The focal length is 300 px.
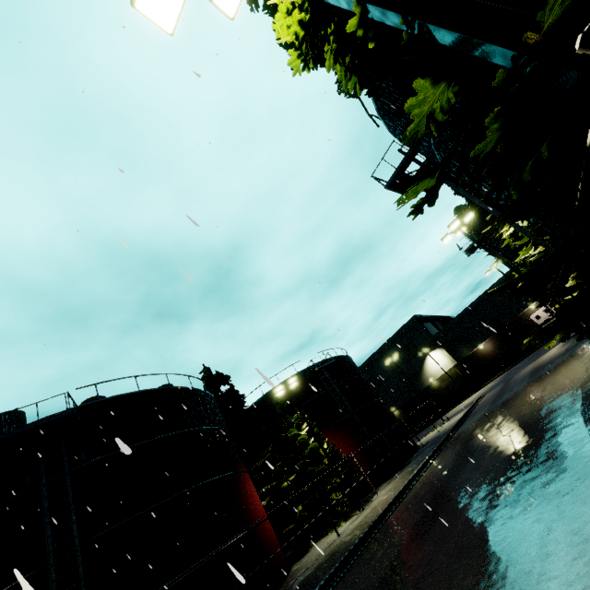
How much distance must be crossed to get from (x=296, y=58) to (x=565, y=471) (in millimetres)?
10146

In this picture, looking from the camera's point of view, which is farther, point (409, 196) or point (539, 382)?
point (539, 382)

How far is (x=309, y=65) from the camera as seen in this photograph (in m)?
4.18

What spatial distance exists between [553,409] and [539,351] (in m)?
38.0

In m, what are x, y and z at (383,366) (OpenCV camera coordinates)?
(17.96, 14.43, 59.56)

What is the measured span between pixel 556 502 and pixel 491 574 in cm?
206

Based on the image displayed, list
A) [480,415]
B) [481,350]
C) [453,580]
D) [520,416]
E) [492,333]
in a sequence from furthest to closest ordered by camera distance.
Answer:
1. [481,350]
2. [492,333]
3. [480,415]
4. [520,416]
5. [453,580]

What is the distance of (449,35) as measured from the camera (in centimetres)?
194

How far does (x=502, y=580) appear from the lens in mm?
5047

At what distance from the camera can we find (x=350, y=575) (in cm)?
1034

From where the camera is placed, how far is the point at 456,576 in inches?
238

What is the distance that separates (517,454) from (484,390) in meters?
42.2

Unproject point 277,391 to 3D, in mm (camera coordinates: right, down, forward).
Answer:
(-1463, 7843, 24016)

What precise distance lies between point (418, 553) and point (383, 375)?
5409 centimetres

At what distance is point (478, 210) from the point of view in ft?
68.5

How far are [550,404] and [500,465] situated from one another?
16.4 feet

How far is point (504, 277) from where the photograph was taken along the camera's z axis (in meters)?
46.8

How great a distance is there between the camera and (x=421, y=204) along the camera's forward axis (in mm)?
3670

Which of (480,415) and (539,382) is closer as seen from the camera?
(539,382)

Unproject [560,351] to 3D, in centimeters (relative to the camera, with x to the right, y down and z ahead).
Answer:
(2367, 506, 2634)

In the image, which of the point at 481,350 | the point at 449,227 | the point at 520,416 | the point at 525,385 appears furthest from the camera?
the point at 481,350

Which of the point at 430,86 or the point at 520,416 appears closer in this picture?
the point at 430,86

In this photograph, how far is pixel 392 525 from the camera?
12547 millimetres
